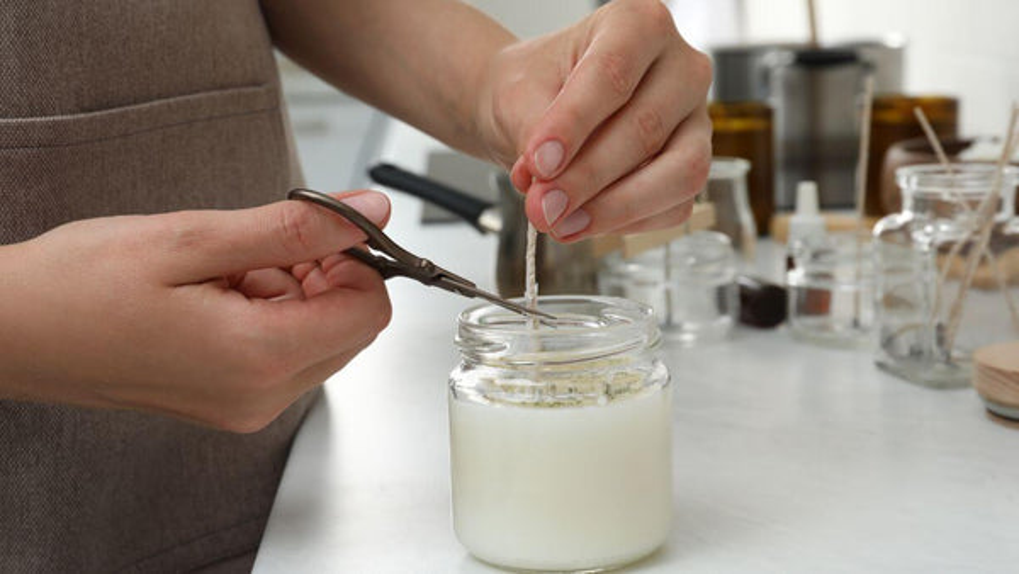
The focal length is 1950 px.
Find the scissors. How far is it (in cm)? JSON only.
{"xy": [406, 260], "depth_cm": 77.3}
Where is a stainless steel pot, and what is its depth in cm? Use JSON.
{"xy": [510, 231], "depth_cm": 112.3}
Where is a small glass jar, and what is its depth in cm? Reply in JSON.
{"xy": [680, 286], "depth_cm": 109.5}
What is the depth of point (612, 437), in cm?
76.7
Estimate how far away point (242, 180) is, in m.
0.946
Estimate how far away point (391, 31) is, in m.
1.011
